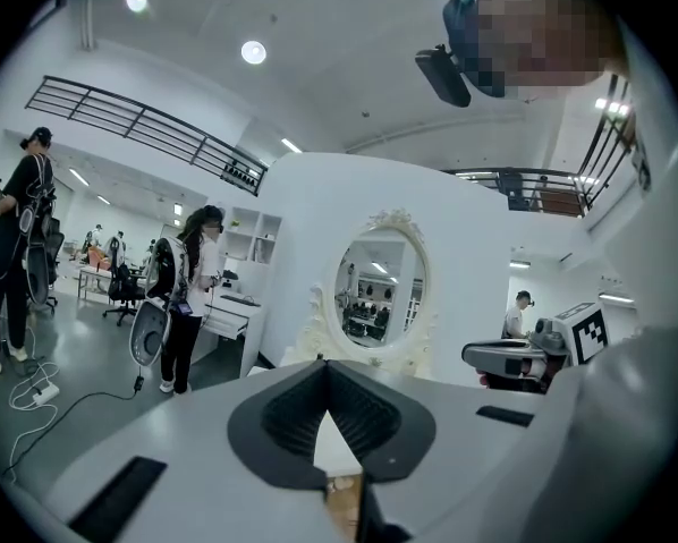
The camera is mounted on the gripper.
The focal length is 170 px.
The point at (454, 342) or the point at (325, 126), which one's closer?
Answer: The point at (454, 342) is closer to the camera.
The point at (325, 166) or the point at (422, 234), which one's closer?
Answer: The point at (422, 234) is closer to the camera.
The point at (469, 289) or the point at (185, 191), which one's closer?
Answer: The point at (469, 289) is closer to the camera.
Guess how far the point at (454, 164) is from the lens. No need to be exact.
Answer: Approximately 14 ft.
Please estimate how far the point at (469, 289) lies from the point at (185, 191). No need to be exact.
Answer: ~15 ft
